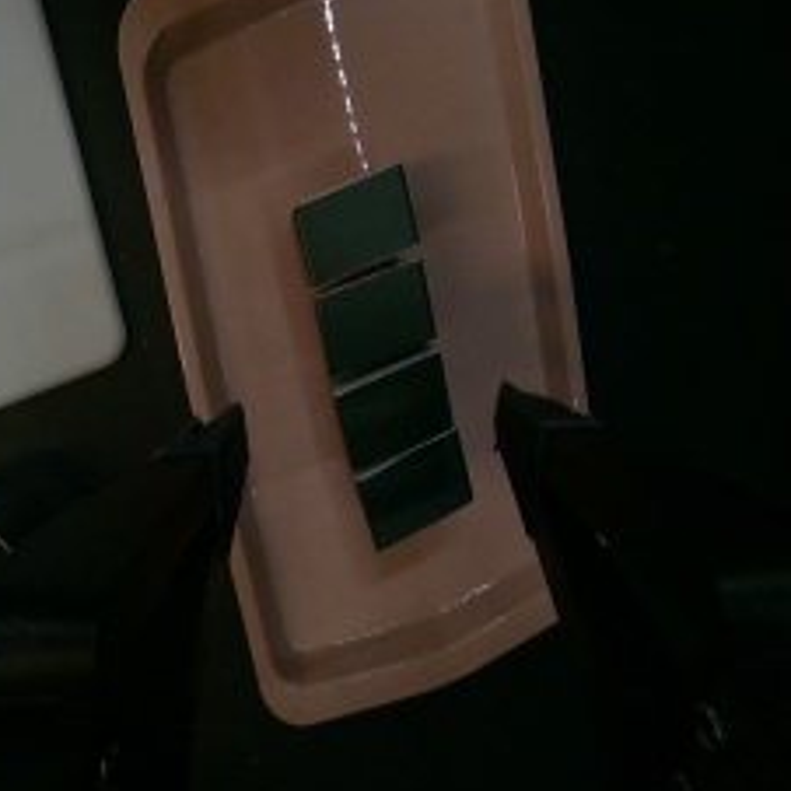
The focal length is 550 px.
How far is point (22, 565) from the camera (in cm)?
7.9
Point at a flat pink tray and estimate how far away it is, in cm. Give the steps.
Location: (208, 162)
Edges: (181, 345), (565, 267)
Apparent size = sqrt((565 - 181)^2 + (345 - 267)^2) = 392 px
Physical size: about 15.9 cm
Depth = focal length * physical size / apparent size = 550 * 15.9 / 392 = 22.3 cm
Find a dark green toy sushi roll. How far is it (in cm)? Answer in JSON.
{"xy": [379, 365], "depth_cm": 20.0}
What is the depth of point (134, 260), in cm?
21.2
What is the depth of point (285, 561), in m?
0.228
